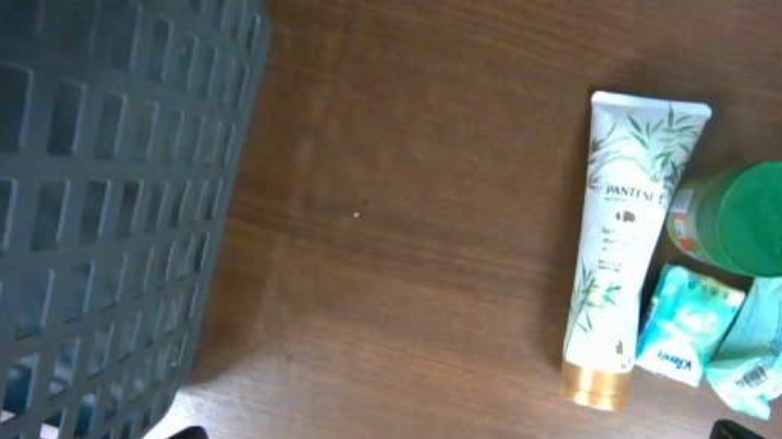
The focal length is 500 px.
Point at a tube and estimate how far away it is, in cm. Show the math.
Location: (648, 129)
Edges: (614, 409), (652, 99)
Apparent span = √((652 − 614)² + (409 − 99)²) = 312 px
True span ≈ 21.1 cm
Depth = focal length × true span / apparent span = 500 × 21.1 / 312 = 33.8 cm
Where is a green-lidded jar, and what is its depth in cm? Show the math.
Location: (753, 214)
Edges: (751, 165), (751, 274)
Apparent span = 274 − 165 = 109 px
True span ≈ 6.0 cm
Depth = focal length × true span / apparent span = 500 × 6.0 / 109 = 27.5 cm
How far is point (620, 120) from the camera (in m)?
0.332
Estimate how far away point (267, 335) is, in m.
0.387
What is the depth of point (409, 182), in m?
0.364
